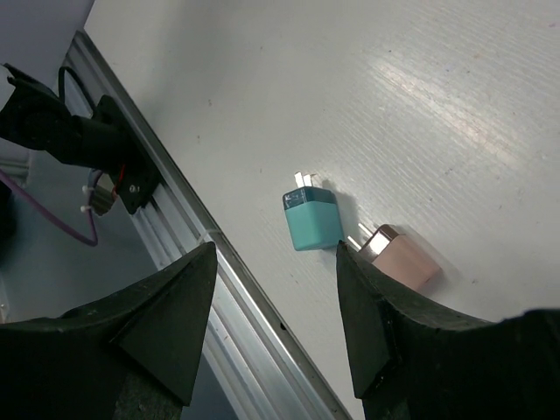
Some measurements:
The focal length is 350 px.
From the fingertips, the distance to the pink plug near (402, 260) comes to 11 centimeters.
Seen from the wrist camera, the teal plug near (312, 219) is offset from the fingertips by 2 centimeters right.
